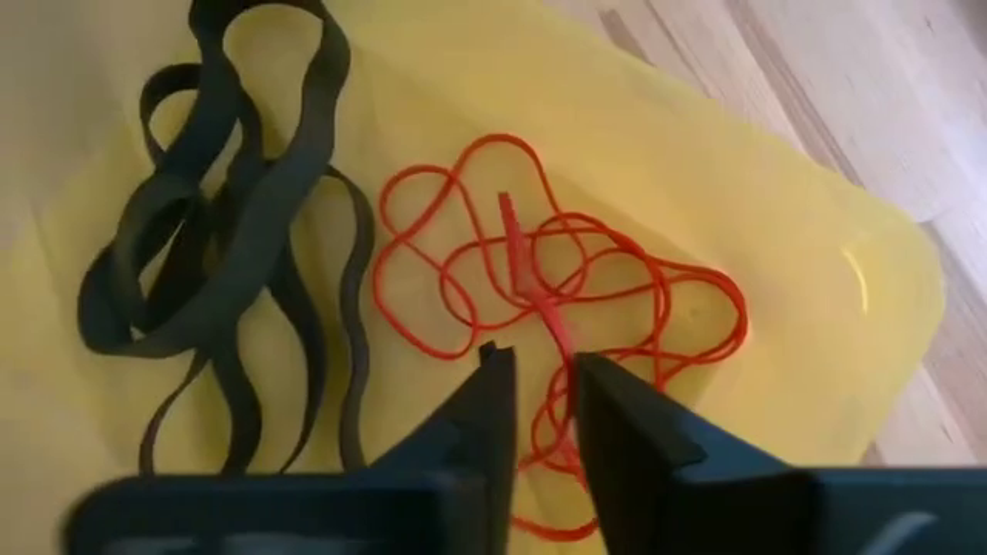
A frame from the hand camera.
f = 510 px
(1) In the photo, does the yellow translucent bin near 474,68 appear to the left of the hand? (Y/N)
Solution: Y
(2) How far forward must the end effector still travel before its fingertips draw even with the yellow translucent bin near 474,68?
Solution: The yellow translucent bin near 474,68 is 105 millimetres ahead.
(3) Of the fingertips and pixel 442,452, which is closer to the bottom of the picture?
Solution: Pixel 442,452 is nearer the bottom of the picture than the fingertips.
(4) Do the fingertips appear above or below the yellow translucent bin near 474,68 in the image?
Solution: In the image, the fingertips are below the yellow translucent bin near 474,68.
